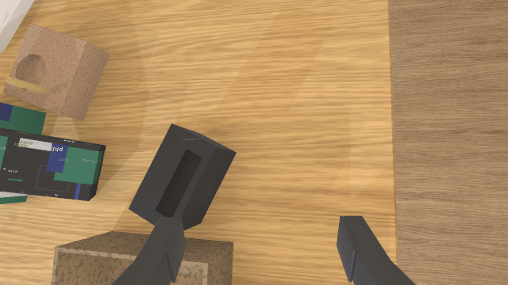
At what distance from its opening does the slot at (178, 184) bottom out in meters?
0.012
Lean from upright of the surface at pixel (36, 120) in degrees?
0
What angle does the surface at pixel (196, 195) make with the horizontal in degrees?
90
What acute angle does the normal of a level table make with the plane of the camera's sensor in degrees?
77
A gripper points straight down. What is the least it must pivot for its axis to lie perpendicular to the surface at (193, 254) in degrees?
90
